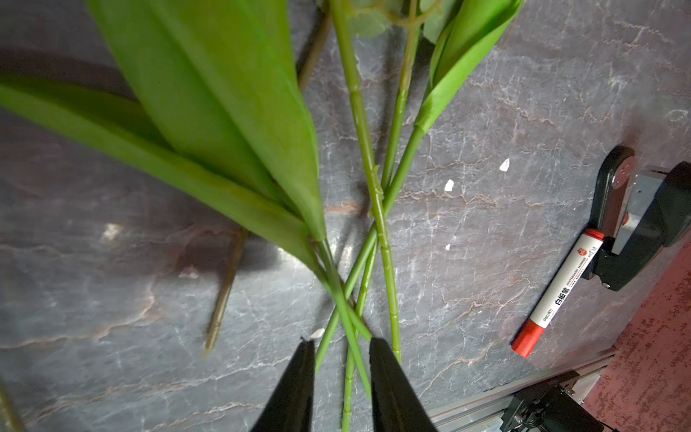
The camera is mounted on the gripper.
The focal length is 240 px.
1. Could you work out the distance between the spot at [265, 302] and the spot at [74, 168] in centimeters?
9
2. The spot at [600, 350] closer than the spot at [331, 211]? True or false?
False.
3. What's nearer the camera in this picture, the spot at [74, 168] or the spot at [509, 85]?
spot at [74, 168]
